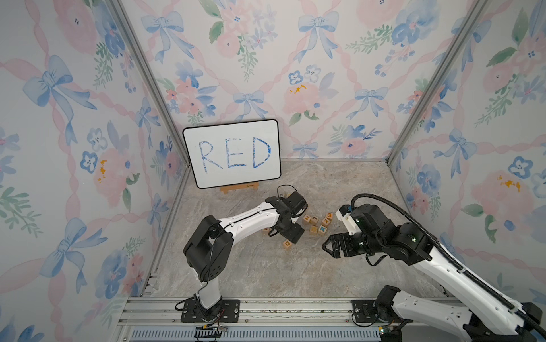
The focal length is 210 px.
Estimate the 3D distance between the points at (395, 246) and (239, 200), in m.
0.75
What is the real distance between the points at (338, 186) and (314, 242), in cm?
35.1
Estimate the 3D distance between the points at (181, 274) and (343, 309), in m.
0.63
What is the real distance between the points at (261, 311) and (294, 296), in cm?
12.9
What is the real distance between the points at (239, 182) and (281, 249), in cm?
38.2
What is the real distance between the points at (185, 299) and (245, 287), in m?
0.21
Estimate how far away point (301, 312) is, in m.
0.77
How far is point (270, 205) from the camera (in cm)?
62.6
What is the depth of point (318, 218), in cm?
97.3
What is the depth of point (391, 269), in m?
0.86
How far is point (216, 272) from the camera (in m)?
0.49
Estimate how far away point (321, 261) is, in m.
0.88
